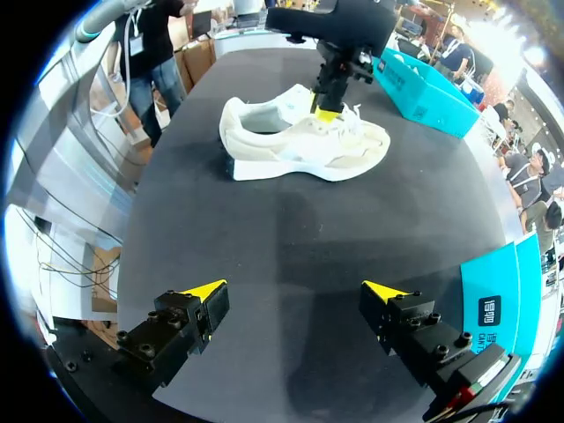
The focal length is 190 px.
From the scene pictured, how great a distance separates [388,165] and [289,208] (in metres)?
0.220

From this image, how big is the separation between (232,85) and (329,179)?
436 mm

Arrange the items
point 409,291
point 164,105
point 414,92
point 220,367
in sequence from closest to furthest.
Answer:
point 220,367 < point 409,291 < point 414,92 < point 164,105

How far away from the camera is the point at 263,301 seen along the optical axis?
0.223 m

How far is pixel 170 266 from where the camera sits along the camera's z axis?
0.752 ft

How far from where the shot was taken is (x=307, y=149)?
9.76 inches

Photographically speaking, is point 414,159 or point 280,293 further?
point 414,159

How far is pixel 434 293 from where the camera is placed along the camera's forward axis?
9.07 inches

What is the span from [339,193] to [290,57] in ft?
2.178

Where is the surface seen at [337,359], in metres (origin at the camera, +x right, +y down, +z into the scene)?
(0.058, 0.194, 0.193)

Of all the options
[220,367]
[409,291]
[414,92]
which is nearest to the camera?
[220,367]

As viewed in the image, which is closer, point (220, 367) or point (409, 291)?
point (220, 367)

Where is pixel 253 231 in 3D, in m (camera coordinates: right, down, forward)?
(-0.059, 0.021, 0.260)

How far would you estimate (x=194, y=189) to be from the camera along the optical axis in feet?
0.927

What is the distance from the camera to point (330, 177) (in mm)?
289

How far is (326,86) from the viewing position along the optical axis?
165 mm

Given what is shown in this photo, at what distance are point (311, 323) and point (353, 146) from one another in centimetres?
26.1

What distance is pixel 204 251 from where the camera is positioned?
243 mm

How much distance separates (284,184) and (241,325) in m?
0.220

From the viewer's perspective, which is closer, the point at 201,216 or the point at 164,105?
the point at 201,216

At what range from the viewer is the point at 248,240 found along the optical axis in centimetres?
25.4

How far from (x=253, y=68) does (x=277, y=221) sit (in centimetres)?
58.8

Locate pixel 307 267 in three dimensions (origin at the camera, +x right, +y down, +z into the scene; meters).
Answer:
(0.018, 0.069, 0.244)
